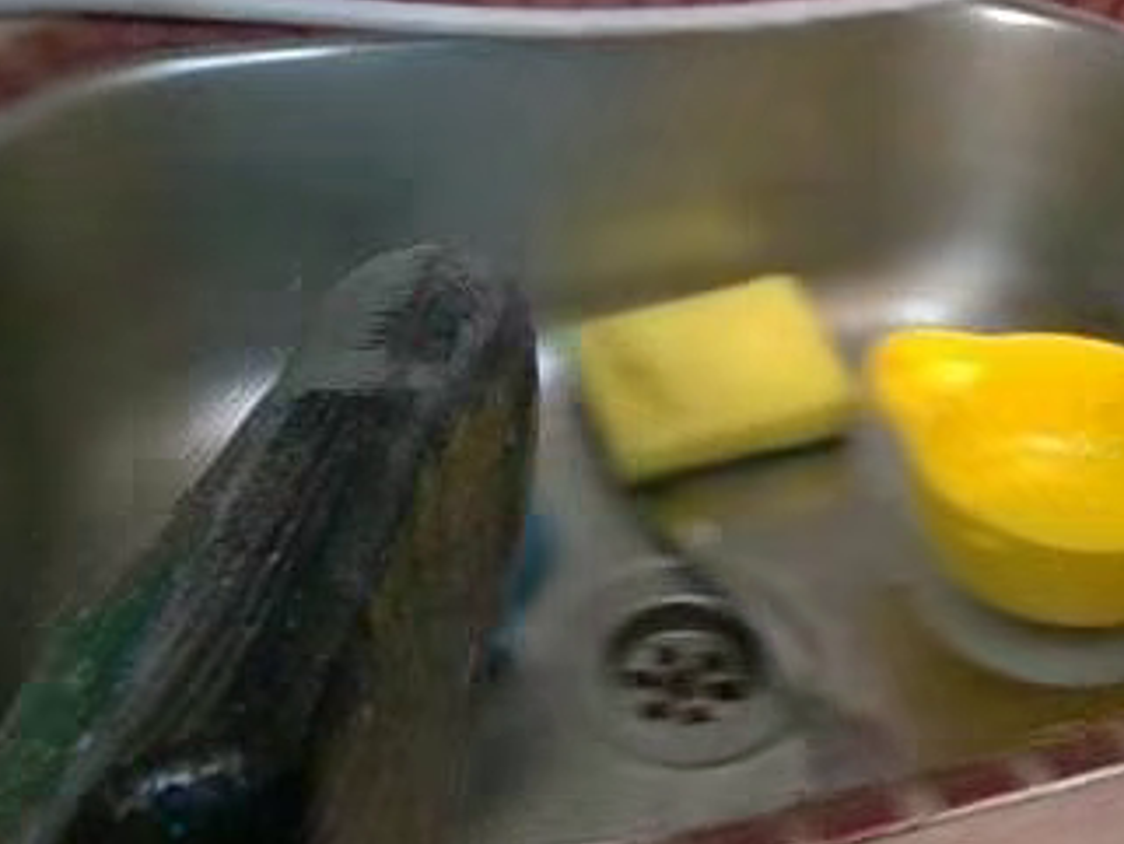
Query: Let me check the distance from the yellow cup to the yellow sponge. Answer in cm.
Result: 12.8 centimeters
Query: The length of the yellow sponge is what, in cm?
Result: 9.5 centimeters
